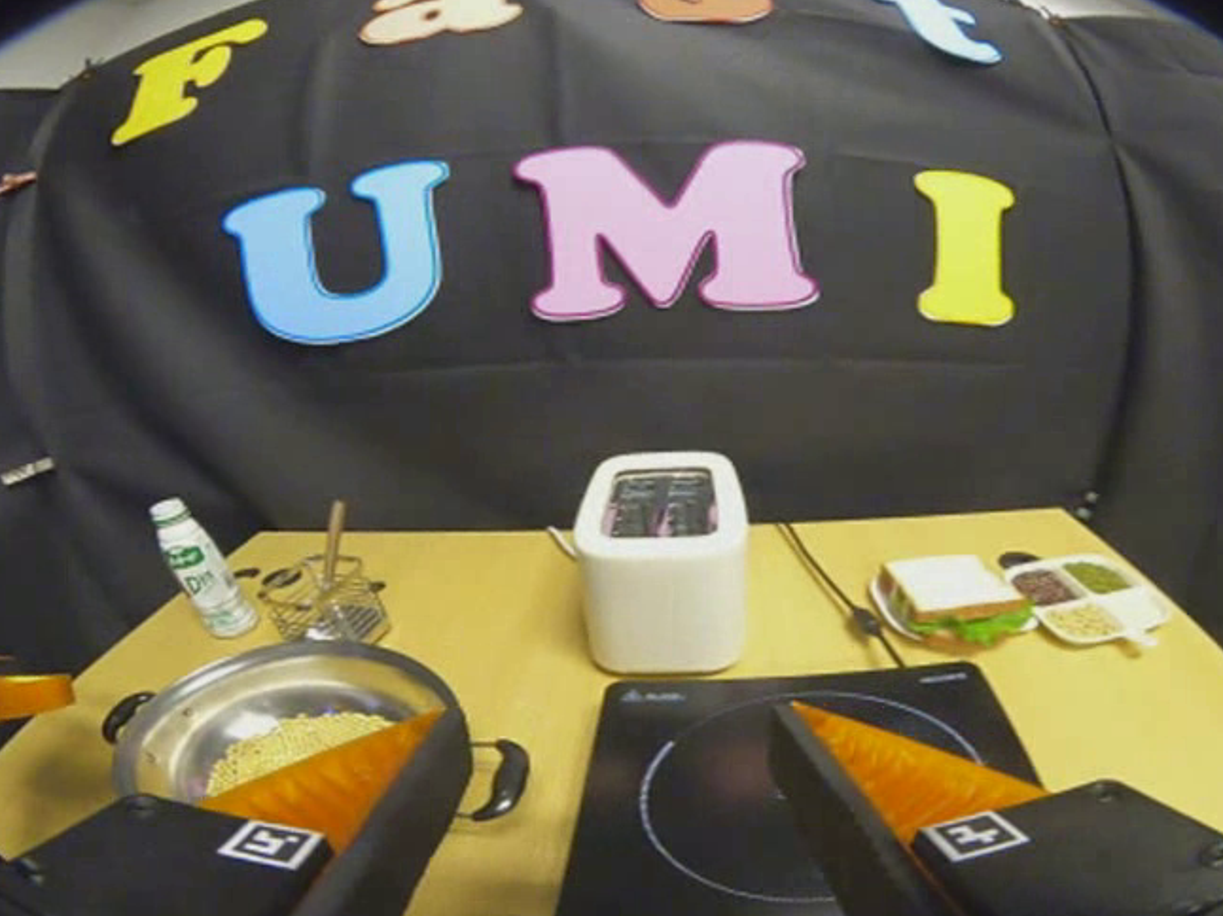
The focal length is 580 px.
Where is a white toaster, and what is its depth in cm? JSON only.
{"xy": [657, 528], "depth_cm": 42.2}
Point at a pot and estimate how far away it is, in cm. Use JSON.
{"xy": [169, 727], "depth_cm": 30.6}
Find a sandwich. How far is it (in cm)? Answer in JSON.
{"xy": [953, 598], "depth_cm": 42.1}
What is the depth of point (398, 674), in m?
0.384
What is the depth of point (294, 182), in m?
0.564
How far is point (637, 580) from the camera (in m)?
0.396
